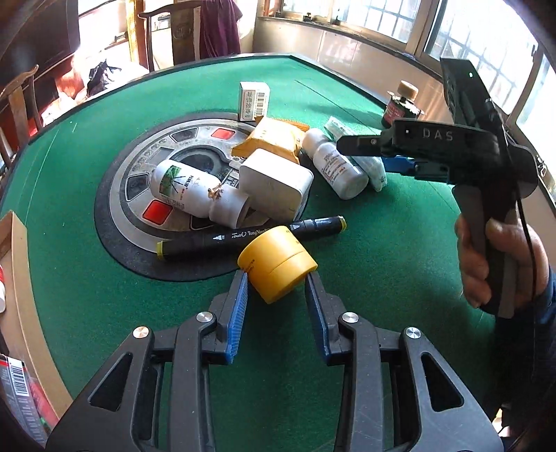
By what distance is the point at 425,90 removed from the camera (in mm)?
683

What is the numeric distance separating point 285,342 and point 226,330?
6.9 cm

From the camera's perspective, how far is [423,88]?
0.69 m

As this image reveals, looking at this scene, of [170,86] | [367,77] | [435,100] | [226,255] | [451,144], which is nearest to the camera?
[451,144]

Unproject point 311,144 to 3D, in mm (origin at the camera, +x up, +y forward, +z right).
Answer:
(82, 202, 36)

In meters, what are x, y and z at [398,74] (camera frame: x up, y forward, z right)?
(0.783, 0.756, 0.635)

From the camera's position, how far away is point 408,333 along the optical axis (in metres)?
0.06

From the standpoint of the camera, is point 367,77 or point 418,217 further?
point 367,77

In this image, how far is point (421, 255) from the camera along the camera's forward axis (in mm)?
172

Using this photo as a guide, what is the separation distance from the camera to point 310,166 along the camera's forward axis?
0.707 ft

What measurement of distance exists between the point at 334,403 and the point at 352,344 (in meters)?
0.09

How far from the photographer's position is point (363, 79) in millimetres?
967

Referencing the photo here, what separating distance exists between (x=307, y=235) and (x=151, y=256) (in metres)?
0.12

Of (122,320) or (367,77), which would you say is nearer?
(122,320)

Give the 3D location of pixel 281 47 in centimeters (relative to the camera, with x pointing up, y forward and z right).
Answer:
(145.2, 128.8, 4.7)

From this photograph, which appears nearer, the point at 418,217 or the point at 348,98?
the point at 418,217

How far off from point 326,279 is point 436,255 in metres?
0.13

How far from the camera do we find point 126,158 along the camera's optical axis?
19.7 centimetres

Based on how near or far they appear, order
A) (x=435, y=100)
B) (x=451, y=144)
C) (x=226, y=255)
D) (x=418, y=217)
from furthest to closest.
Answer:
(x=435, y=100), (x=418, y=217), (x=226, y=255), (x=451, y=144)

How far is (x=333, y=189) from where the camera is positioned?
0.19m

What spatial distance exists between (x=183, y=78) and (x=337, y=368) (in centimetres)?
52.4

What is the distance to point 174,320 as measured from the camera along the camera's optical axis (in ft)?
0.40

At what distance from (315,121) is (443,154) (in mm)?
205
